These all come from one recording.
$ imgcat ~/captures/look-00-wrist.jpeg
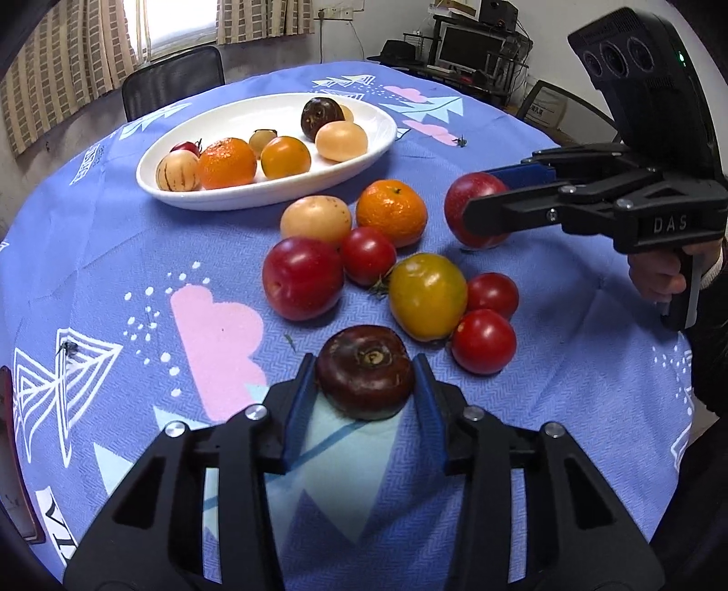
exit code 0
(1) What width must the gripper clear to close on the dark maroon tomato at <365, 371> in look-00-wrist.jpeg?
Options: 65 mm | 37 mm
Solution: 37 mm
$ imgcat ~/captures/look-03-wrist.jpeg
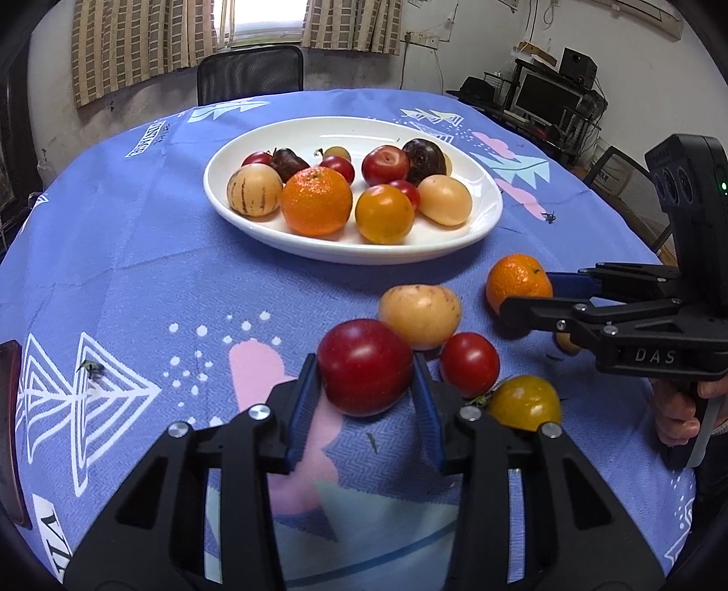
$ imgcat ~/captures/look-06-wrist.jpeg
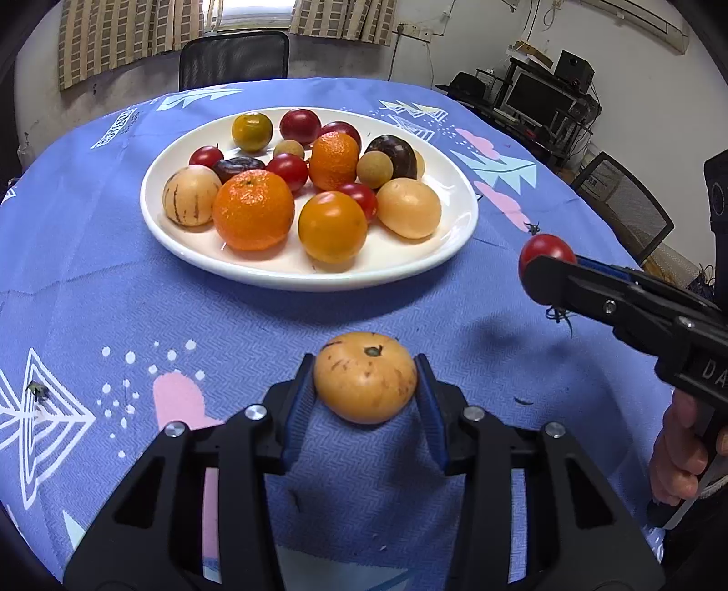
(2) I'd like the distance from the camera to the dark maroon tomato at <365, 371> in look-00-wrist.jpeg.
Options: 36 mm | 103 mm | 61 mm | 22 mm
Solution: 103 mm
